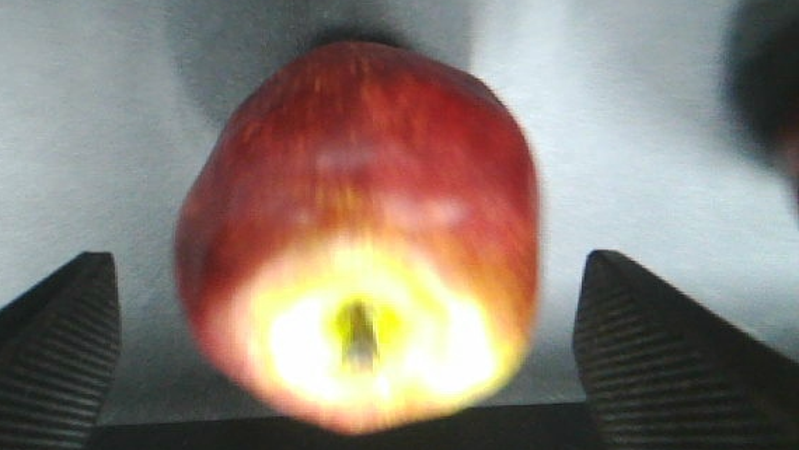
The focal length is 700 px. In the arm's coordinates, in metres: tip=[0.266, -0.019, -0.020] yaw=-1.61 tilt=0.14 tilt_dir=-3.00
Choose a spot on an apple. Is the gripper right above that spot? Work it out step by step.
Apple: pixel (358, 226)
Going straight down, the gripper lands at: (344, 307)
Error right in the picture: about 0.001 m
Error up in the picture: about 0.018 m
Picture right, in the arm's axes = (cos(yaw), sin(yaw)) = (cos(-1.61), sin(-1.61)) = (-0.039, -0.999)
Picture up, in the arm's axes = (-sin(yaw), cos(yaw)) = (0.999, -0.039)
Move = error right * picture right + error up * picture up = 0.001 * (-0.039, -0.999) + 0.018 * (0.999, -0.039) = (0.018, -0.002) m
Target = tip + move = (0.266, -0.019) + (0.018, -0.002) = (0.284, -0.021) m
Length of the move = sqrt(0.018^2 + (-0.002)^2) = 0.018 m
Lined up (within 0.02 m)? 0.018 < 0.02, so yes
